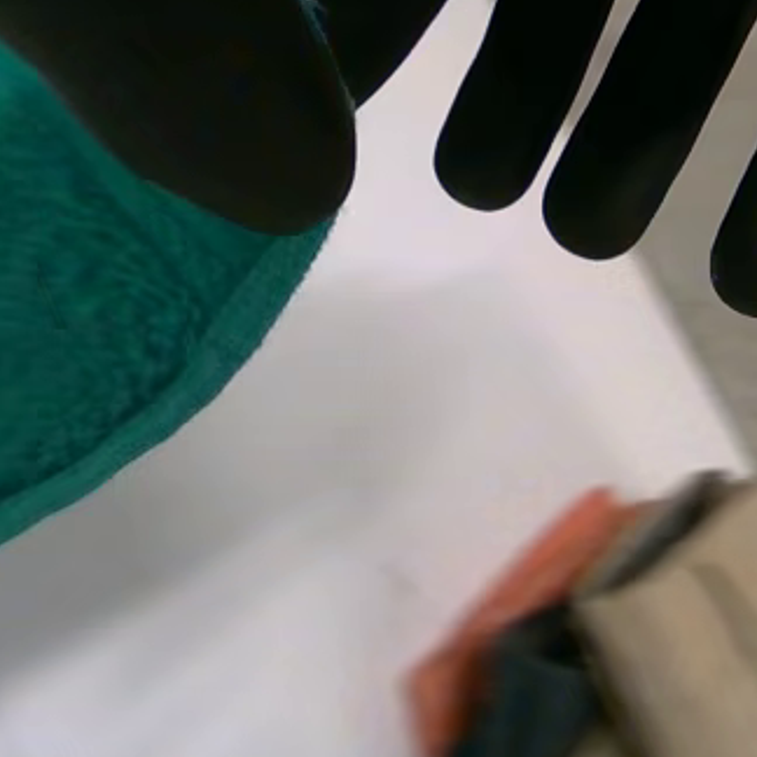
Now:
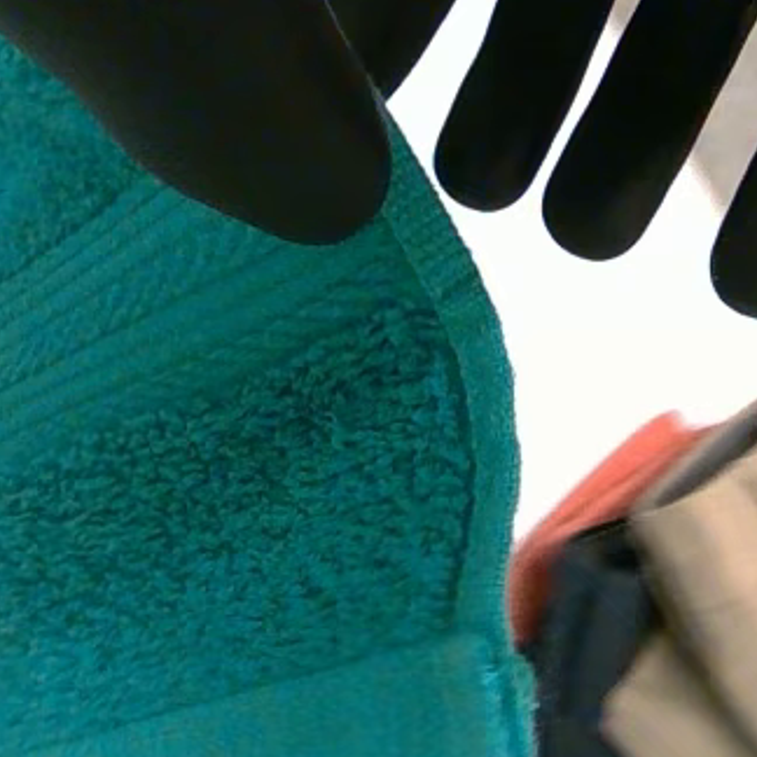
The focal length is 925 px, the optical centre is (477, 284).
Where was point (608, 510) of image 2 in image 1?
[546, 595]
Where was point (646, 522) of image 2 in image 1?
[590, 610]
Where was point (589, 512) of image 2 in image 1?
[526, 596]
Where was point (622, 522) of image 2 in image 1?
[563, 609]
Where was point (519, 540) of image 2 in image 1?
[450, 626]
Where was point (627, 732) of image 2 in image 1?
out of view
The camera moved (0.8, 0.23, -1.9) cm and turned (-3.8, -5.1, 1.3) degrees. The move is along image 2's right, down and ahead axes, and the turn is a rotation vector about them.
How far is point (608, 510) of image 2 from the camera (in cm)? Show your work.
In image 1: (546, 595)
Lens distortion: small
Corrected for the turn = (546, 595) rotated by (3.8, 5.1, -1.3) degrees = (634, 529)
Disparity in x = 634 - 608 = 26 px
Pixels from centre = 634 - 477 = 157 px
Depth = (focal length * move right - pixels from centre * move ahead) / disparity = (925 * 0.8 - 157 * (-1.9)) / 26 = (740 - (-298.3)) / 26 = 1038.3 / 26 = 39.9 cm
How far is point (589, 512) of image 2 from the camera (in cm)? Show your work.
In image 1: (526, 596)
Lens distortion: small
Corrected for the turn = (526, 596) rotated by (3.8, 5.1, -1.3) degrees = (614, 529)
Disparity in x = 614 - 589 = 25 px
Pixels from centre = 614 - 477 = 137 px
Depth = (focal length * move right - pixels from centre * move ahead) / disparity = (925 * 0.8 - 137 * (-1.9)) / 25 = (740 - (-260.3)) / 25 = 1000.3 / 25 = 40.0 cm
